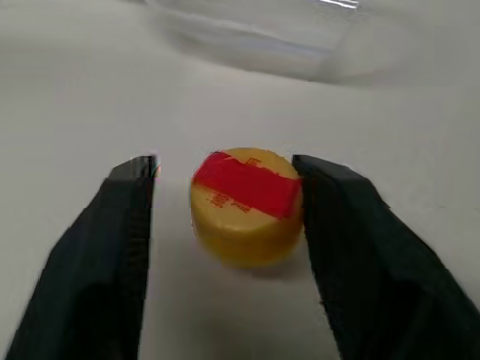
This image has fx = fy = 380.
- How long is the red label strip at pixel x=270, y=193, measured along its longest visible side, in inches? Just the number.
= 1.0
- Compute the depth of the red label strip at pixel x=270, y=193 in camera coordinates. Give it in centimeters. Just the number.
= 8.9
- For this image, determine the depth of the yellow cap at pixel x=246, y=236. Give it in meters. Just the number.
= 0.085
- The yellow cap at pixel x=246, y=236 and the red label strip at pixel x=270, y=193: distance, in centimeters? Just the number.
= 1.2
